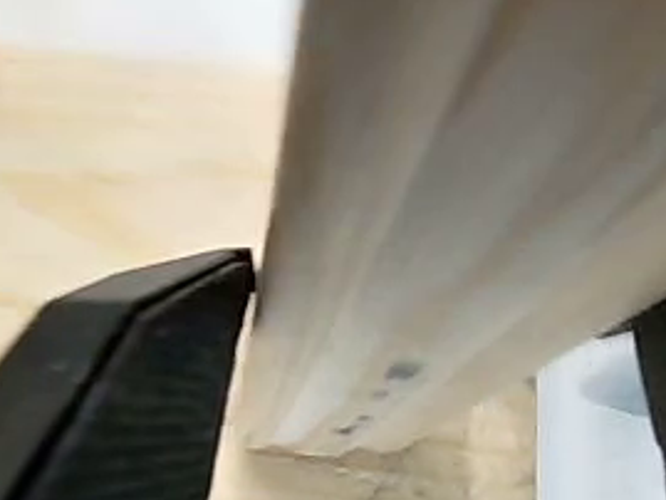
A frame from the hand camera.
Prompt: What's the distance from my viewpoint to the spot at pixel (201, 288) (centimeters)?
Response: 8.4 cm

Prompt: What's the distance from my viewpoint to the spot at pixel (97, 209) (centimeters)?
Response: 19.5 cm

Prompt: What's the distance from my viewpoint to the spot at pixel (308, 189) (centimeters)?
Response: 7.3 cm

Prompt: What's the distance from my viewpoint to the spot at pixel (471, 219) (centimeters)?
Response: 6.3 cm

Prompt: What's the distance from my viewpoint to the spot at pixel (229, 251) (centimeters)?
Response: 9.4 cm

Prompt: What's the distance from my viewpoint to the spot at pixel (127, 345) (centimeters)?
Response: 7.0 cm

